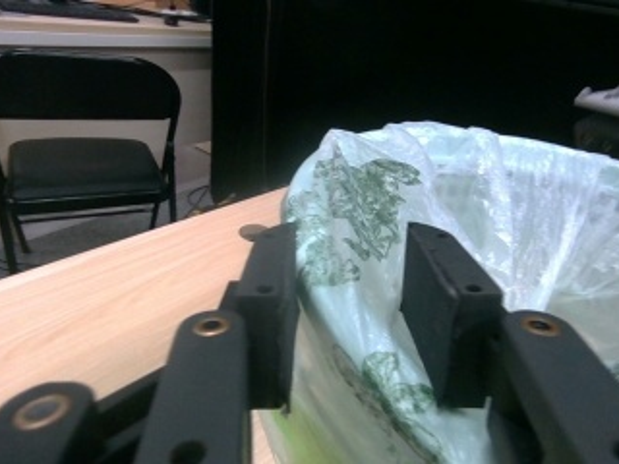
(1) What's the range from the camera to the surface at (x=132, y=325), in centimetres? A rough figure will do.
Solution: 42 centimetres.
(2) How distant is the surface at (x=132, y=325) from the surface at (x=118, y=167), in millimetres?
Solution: 939 millimetres.
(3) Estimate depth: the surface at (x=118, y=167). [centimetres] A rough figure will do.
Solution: 123 centimetres.
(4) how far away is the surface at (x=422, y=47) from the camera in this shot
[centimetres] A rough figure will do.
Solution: 131 centimetres.
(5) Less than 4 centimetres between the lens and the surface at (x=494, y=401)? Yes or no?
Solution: No.
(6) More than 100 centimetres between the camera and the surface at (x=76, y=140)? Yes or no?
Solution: Yes.
